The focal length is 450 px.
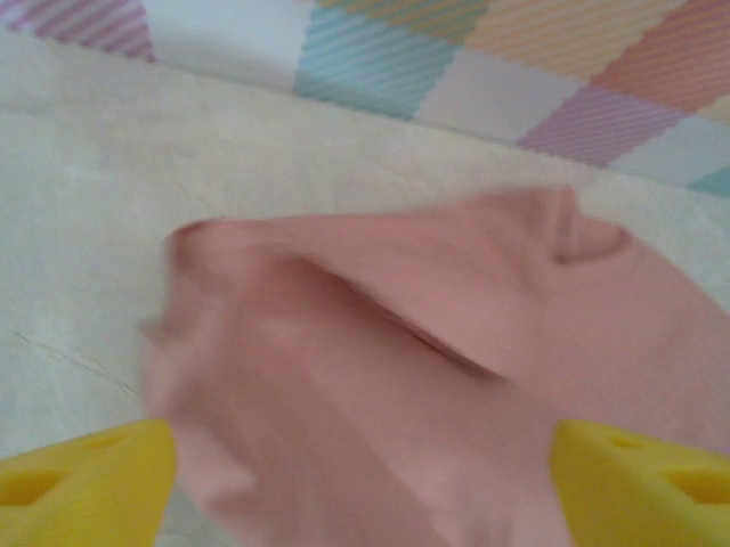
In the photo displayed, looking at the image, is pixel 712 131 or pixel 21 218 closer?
pixel 21 218

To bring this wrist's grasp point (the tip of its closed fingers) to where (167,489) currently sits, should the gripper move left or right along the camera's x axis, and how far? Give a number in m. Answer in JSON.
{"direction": "left", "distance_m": 0.040}

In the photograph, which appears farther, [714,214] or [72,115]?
[714,214]

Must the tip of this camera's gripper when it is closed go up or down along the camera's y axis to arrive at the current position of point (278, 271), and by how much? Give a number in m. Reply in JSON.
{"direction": "up", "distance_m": 0.037}

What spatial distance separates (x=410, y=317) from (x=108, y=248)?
180 mm

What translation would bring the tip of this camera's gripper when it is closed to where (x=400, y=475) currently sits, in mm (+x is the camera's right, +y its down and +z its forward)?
(24, 81, 165)

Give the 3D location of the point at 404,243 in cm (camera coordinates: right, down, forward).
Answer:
(3.1, -2.1, 30.3)

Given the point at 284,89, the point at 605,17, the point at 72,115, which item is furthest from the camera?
the point at 284,89

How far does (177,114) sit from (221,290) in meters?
0.115

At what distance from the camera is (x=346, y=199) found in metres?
0.298

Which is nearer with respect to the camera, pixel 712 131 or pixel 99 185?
pixel 99 185

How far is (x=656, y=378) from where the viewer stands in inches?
13.22

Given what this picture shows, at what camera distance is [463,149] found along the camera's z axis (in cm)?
33.5

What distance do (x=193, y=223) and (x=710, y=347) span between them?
15.95 inches

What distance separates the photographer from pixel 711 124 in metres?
0.310

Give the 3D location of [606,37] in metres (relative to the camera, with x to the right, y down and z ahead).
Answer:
(0.136, -0.131, 0.243)

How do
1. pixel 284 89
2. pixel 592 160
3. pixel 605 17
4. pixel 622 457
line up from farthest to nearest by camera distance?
pixel 592 160 → pixel 284 89 → pixel 605 17 → pixel 622 457

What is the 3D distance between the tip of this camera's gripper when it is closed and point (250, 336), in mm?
175

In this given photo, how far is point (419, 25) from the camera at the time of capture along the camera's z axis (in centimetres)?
24.4

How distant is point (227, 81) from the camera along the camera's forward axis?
0.961 feet

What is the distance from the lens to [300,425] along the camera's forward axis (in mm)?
251

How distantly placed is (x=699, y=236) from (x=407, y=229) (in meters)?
0.276

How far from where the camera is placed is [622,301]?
0.346 meters

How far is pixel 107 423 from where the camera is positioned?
23.2 centimetres

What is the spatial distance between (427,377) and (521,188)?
16.7 cm

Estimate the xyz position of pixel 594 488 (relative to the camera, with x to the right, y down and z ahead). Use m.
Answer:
(0.041, 0.037, 0.078)

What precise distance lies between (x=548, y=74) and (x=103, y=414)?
0.321 metres
